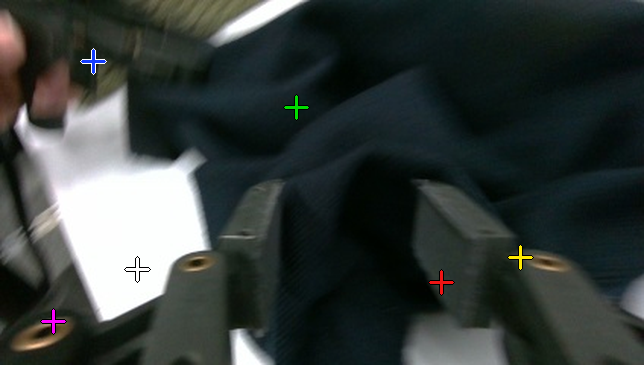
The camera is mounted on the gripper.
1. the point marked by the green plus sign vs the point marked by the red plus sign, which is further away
The point marked by the green plus sign.
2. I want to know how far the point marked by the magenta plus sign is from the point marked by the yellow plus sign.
8cm.
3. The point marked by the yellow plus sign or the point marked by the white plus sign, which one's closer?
The point marked by the yellow plus sign.
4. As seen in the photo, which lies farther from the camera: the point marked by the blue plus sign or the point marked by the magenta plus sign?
The point marked by the blue plus sign.
